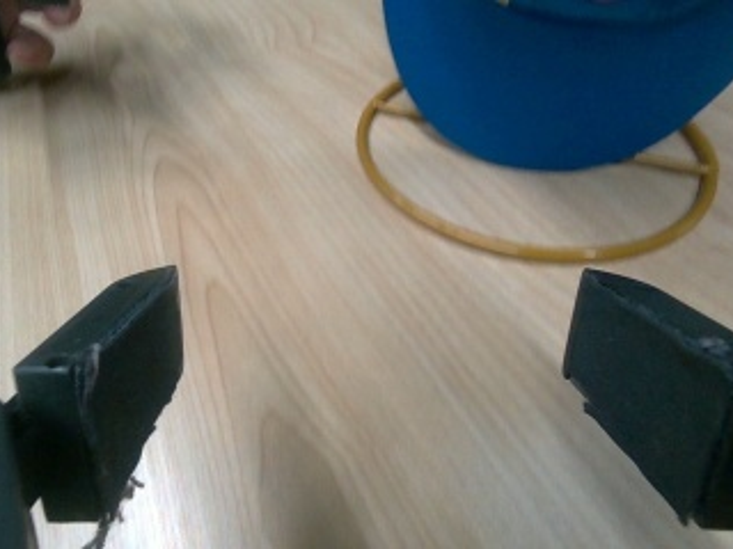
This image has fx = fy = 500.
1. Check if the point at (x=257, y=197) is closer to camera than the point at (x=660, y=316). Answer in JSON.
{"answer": false}
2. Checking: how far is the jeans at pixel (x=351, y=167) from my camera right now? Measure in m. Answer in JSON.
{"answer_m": null}
